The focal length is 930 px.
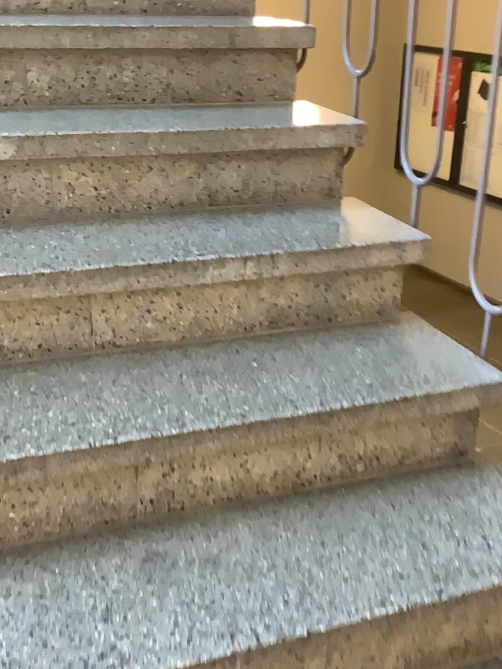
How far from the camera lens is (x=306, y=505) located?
1.50 metres

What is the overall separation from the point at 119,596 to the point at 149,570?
0.07 meters

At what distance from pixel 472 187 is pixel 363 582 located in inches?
28.9

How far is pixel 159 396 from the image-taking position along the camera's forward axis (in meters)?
1.47

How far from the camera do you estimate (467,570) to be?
4.33 ft

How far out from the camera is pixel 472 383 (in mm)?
1572

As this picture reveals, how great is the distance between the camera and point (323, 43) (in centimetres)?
208

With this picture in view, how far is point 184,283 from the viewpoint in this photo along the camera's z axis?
1.61 metres

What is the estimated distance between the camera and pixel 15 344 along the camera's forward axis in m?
1.57

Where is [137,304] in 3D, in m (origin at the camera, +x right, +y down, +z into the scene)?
(-0.20, -0.05, 1.61)

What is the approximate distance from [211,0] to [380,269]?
0.96m

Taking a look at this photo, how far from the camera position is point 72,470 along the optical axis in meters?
1.34

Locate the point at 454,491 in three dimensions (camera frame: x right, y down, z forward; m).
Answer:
(0.34, 0.27, 1.55)

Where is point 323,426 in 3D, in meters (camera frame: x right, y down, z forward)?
(0.12, 0.15, 1.46)

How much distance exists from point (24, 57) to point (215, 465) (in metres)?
1.06

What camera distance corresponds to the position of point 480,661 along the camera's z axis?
1353 mm

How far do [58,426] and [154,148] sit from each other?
0.70 m
